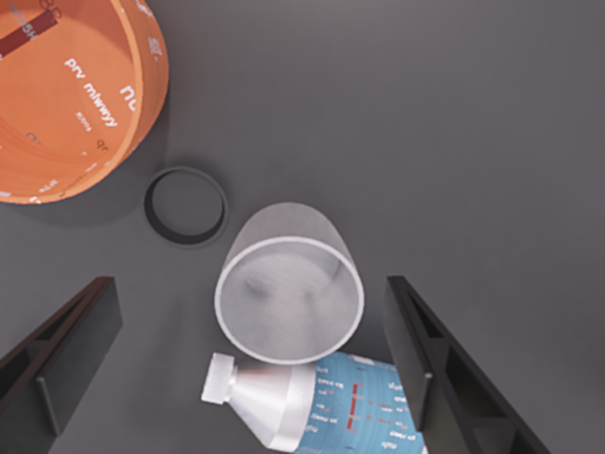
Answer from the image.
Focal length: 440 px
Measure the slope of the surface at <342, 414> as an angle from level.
34°
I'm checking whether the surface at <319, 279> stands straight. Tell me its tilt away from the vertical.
89°
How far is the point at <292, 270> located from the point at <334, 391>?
3.2 inches
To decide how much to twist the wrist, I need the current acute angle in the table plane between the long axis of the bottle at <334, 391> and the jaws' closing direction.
17°
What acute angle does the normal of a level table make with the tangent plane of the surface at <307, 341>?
2°
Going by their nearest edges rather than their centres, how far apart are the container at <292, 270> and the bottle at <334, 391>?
0.7 inches
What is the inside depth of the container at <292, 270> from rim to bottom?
2.3 inches
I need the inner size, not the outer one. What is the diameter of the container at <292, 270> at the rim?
2.9 inches
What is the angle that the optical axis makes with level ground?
67°
